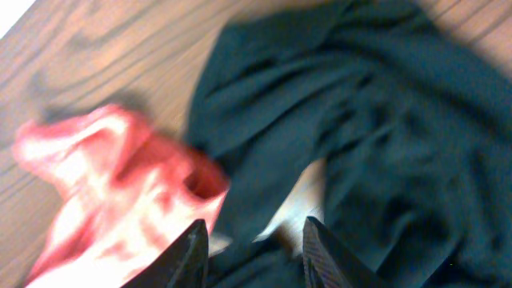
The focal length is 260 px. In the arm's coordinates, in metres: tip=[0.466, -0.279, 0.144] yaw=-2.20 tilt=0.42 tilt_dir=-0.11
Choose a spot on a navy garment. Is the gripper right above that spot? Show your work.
Navy garment: at (338, 83)
Going straight down, the gripper lands at: (287, 173)
Error right in the picture ≈ 0.041 m
Error up in the picture ≈ 0.076 m
Picture right, in the arm's axes = (cos(yaw), sin(yaw)) = (cos(-2.20), sin(-2.20)) = (-0.589, -0.808)
Picture up, in the arm's axes = (-sin(yaw), cos(yaw)) = (0.808, -0.589)
Move = error right × picture right + error up × picture up = 0.041 × (-0.589, -0.808) + 0.076 × (0.808, -0.589) = (0.037, -0.078) m
Goal = tip + move = (0.466, -0.279) + (0.037, -0.078) = (0.503, -0.357) m
Length of the move = √(0.037² + (-0.078)²) = 0.086 m
Lined up (within 0.02 m)? 0.086 ≥ 0.02, so no
